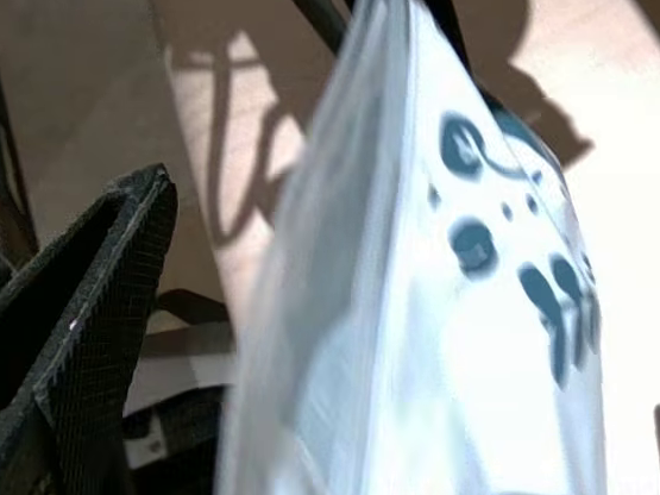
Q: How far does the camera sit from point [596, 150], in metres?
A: about 0.297 m
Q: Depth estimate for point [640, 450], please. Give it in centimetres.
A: about 25.0 cm
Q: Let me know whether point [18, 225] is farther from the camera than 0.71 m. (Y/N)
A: N
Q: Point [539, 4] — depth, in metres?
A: about 0.328 m
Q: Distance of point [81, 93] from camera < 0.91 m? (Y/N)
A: N
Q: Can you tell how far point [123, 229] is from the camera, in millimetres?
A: about 103 mm
